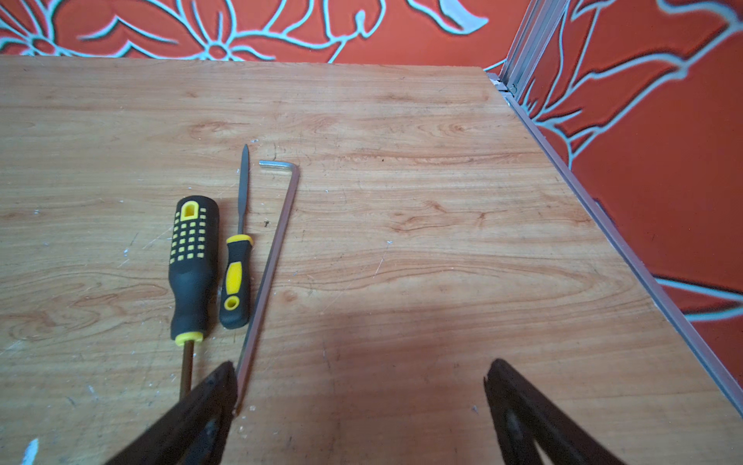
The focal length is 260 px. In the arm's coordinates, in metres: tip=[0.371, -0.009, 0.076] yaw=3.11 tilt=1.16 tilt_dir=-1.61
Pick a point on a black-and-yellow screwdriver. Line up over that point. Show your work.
Black-and-yellow screwdriver: at (236, 286)
Going straight down, the gripper lands at: (356, 401)
Gap right in the image ≈ -0.077 m
Gap up in the image ≈ 0.055 m
Image right, in the arm's axes = (cos(yaw), sin(yaw)) = (cos(3.11), sin(3.11)) = (-1.000, 0.032)
Image up, in the arm's axes = (-sin(yaw), cos(yaw)) = (-0.032, -1.000)
Move = gap right · image right + gap up · image up = -0.077 · (-1.000, 0.032) + 0.055 · (-0.032, -1.000) = (0.075, -0.057) m
Target = tip + move = (0.371, -0.009) + (0.075, -0.057) = (0.446, -0.066) m
Length of the move = √(0.075² + (-0.057)²) = 0.094 m
Lined up already (within 0.02 m)? 0.094 ≥ 0.02, so no
